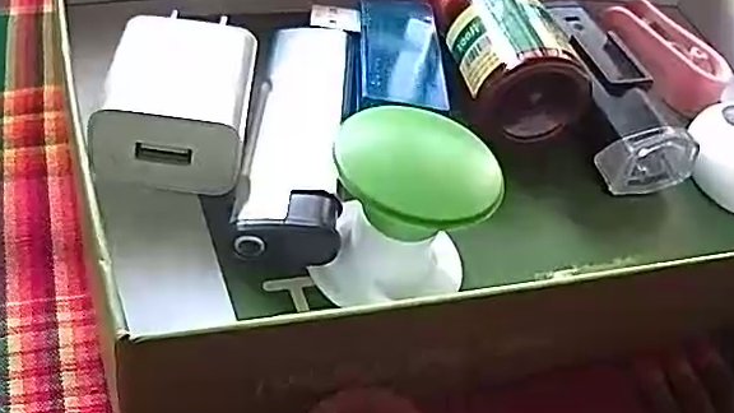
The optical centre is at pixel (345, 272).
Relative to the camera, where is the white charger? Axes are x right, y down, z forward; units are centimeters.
(-3.7, -4.2, 16.0)
